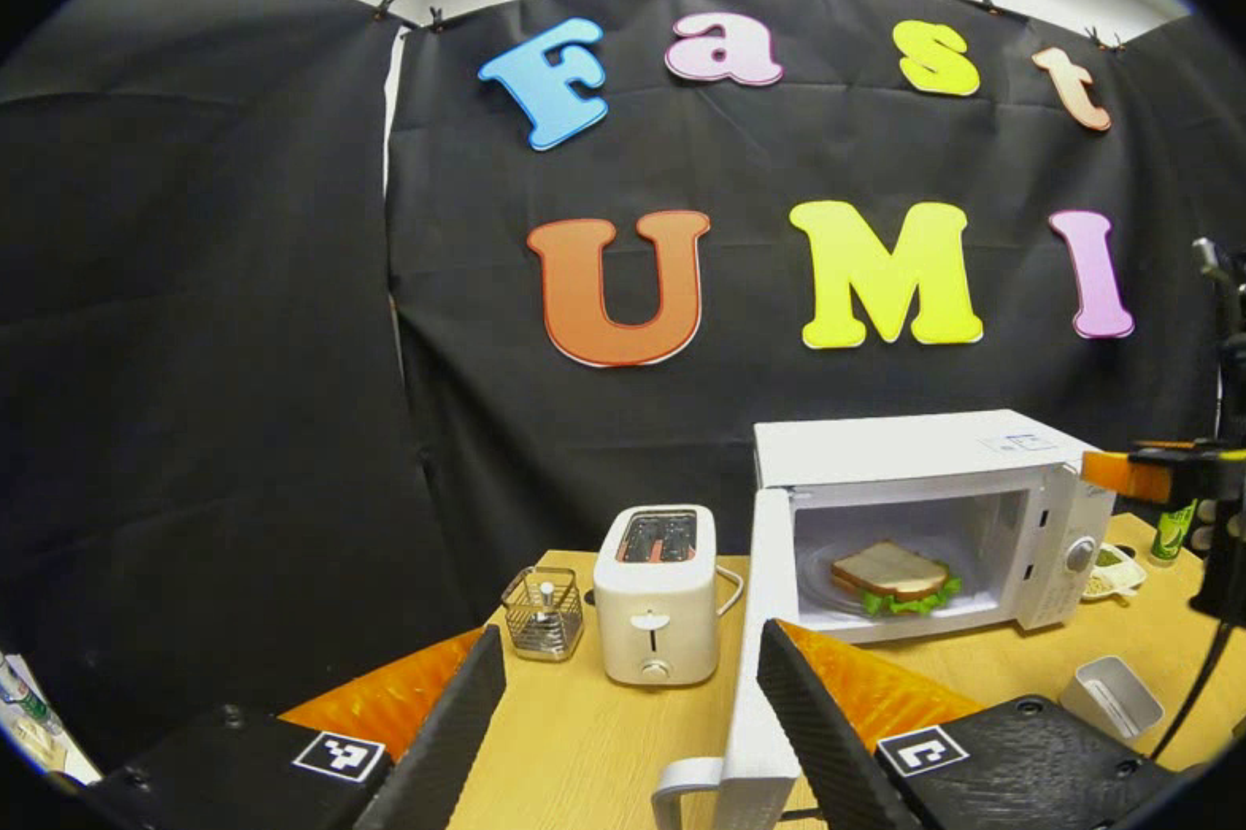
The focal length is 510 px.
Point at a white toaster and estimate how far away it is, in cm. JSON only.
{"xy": [654, 565], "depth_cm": 46.2}
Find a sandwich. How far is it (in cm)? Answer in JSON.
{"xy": [902, 581], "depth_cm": 47.6}
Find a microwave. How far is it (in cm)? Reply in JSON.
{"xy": [957, 486], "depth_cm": 41.0}
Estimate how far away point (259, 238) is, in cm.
54.6
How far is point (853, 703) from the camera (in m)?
0.091
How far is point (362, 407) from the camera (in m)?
0.716
